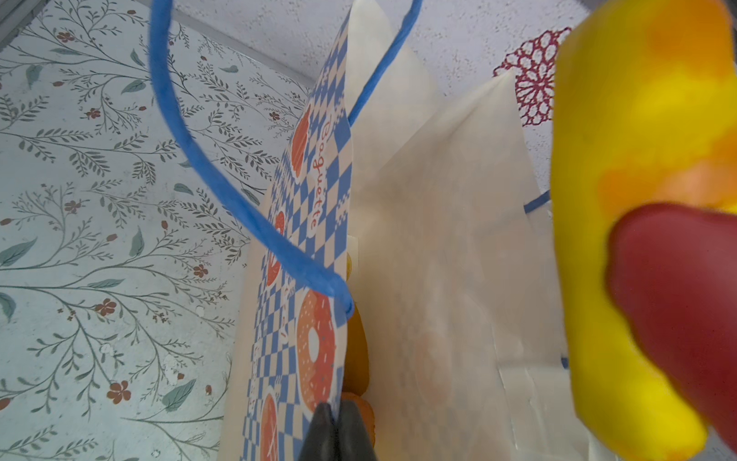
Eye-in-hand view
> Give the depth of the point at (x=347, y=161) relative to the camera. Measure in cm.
11.5 centimeters
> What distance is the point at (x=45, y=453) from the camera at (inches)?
8.5 inches
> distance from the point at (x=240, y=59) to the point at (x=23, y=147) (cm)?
29.4 centimeters
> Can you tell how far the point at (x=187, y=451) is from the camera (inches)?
10.3 inches
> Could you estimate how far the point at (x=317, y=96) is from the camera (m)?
0.164 meters
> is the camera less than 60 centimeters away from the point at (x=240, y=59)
yep
